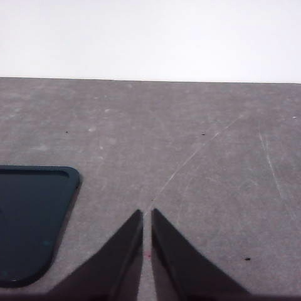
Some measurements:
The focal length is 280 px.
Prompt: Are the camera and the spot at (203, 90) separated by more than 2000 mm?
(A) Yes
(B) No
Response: B

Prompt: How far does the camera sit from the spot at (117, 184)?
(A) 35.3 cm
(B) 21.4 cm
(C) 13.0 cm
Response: A

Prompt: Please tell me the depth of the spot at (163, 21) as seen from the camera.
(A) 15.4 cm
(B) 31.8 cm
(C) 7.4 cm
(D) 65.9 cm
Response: D

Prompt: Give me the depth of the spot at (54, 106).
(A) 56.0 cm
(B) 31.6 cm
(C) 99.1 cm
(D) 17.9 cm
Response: A

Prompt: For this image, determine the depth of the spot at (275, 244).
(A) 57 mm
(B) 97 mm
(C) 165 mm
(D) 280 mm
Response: D

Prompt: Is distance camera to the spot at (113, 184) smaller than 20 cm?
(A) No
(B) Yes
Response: A

